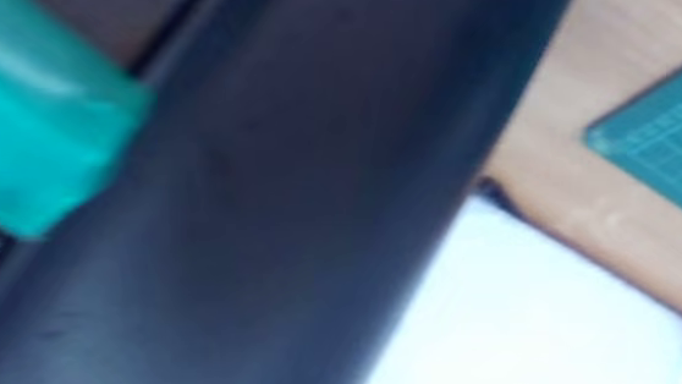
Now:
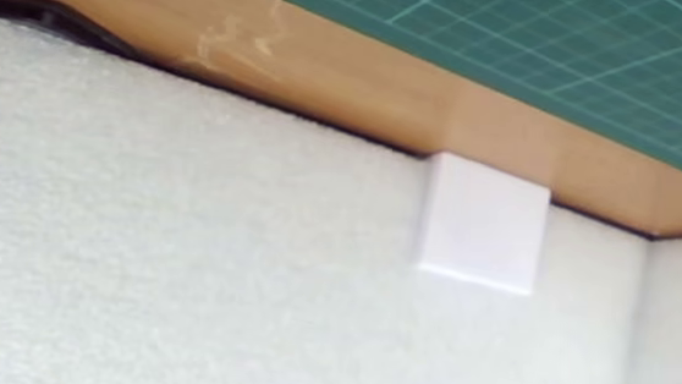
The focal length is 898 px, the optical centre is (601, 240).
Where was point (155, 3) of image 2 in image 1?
[559, 184]
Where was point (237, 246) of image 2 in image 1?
[561, 355]
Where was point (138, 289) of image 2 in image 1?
[499, 370]
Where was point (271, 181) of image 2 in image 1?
[589, 315]
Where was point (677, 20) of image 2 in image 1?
out of view
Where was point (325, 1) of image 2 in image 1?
[675, 190]
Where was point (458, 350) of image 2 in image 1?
out of view
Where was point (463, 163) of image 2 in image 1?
out of view
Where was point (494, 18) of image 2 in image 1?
out of view
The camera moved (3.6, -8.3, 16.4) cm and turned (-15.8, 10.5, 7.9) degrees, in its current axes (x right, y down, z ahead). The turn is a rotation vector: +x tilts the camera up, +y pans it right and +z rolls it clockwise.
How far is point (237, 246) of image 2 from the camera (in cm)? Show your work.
In image 1: (561, 355)
Lens distortion: small
With the camera's turn undone = (561, 355) rotated by (15.8, -10.5, -7.9) degrees = (391, 122)
Parallax in x = 391 - 237 = 154 px
Pixels from centre = 391 - 601 = -210 px
Depth = (focal length * move right - pixels from centre * move ahead) / parallax = (898 * 3.6 - (-210) * 16.4) / 154 = (3232.8 - (-3444)) / 154 = 6676.8 / 154 = 43.4 cm
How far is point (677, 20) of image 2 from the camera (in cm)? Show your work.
In image 1: out of view, so can't triangulate
Estimated depth ~ 30.2 cm
